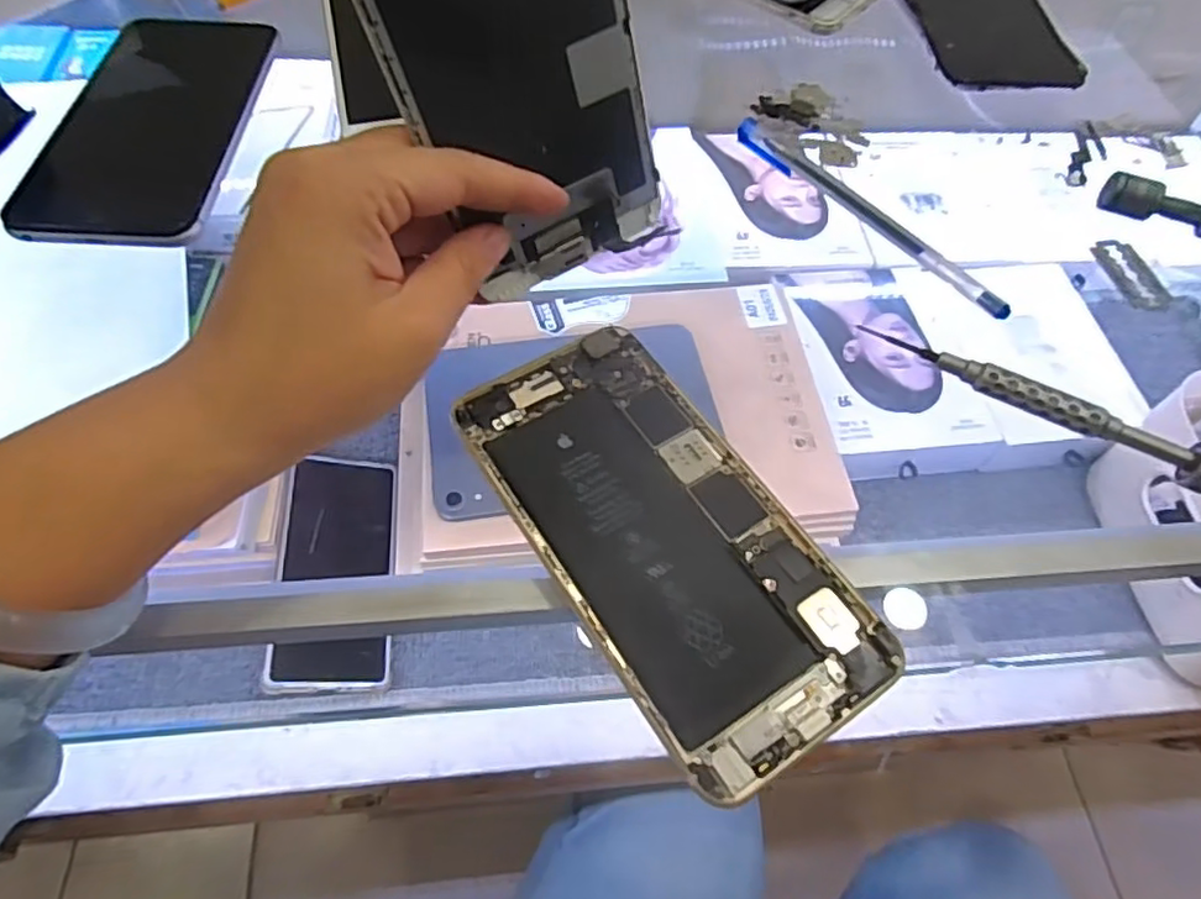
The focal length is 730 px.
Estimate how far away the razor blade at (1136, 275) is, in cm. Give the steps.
Opposite edges: (1103, 240), (1158, 309)
True span across the view ~ 3.9 cm
Span in pixels = sqrt((1158 - 1103)**2 + (309 - 240)**2) = 88 px
Depth = focal length * true span / span in pixels = 730 * 3.9 / 88 = 32.4 cm
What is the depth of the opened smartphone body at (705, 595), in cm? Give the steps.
Opposite edges: (541, 357), (815, 747)
True span across the view ~ 15.7 cm
Span in pixels = sqrt((815 - 541)**2 + (747 - 357)**2) = 477 px
Depth = focal length * true span / span in pixels = 730 * 15.7 / 477 = 24.0 cm
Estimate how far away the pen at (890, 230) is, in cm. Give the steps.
Opposite edges: (740, 125), (1007, 317)
True span across the view ~ 14.7 cm
Span in pixels = sqrt((1007 - 740)**2 + (317 - 125)**2) = 329 px
Depth = focal length * true span / span in pixels = 730 * 14.7 / 329 = 32.6 cm
